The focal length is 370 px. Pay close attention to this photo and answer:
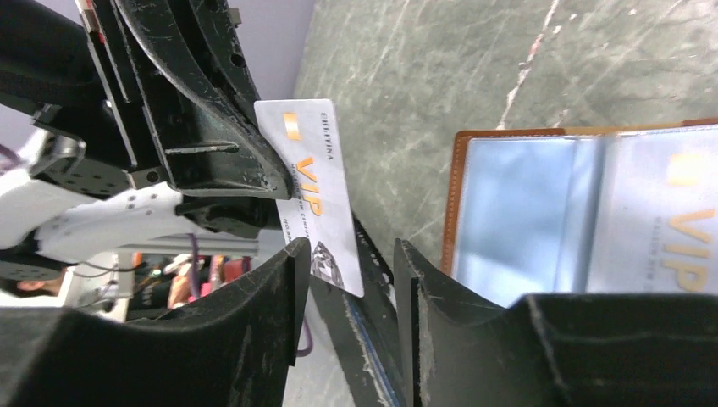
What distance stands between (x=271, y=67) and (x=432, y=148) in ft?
1.566

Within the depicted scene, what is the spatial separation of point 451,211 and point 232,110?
12.8 cm

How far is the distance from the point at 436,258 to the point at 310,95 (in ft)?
1.313

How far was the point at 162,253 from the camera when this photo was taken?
57.2 cm

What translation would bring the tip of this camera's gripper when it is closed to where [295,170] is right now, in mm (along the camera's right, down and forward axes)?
(-25, -32, 12)

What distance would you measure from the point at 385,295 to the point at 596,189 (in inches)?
7.60

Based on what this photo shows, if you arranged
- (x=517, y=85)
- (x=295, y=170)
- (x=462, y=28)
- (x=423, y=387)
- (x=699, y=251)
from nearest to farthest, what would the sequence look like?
(x=423, y=387) → (x=699, y=251) → (x=295, y=170) → (x=517, y=85) → (x=462, y=28)

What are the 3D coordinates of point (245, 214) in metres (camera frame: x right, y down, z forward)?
(-0.129, 0.014, 0.396)

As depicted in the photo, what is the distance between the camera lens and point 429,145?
274 mm

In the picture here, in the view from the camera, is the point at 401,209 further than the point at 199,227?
No

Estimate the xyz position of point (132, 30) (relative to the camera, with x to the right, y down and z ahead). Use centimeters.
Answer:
(-10.6, -7.8, 16.6)

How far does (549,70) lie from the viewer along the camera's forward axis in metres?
0.187

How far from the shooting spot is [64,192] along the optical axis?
1.016ft

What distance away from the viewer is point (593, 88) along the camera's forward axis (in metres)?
0.165

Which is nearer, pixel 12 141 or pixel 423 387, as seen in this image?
pixel 423 387

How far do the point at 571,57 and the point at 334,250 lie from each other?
5.76 inches

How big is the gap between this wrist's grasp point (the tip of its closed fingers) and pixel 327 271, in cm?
3.3

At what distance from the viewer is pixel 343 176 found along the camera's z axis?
141mm

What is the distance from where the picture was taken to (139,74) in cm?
17.8

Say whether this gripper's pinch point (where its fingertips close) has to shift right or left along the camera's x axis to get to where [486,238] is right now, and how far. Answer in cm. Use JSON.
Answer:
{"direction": "right", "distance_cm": 6.9}

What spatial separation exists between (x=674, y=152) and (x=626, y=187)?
1.9cm

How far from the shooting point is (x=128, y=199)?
401mm

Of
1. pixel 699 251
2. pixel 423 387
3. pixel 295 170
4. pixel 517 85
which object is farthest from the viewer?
pixel 517 85

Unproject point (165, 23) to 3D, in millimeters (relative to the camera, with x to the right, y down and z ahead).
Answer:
(-96, -85, 174)

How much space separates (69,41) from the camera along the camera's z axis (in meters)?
0.217

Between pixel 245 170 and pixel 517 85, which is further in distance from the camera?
pixel 517 85

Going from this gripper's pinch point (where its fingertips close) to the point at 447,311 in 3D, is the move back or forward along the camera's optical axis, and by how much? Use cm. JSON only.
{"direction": "back", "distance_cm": 7.5}
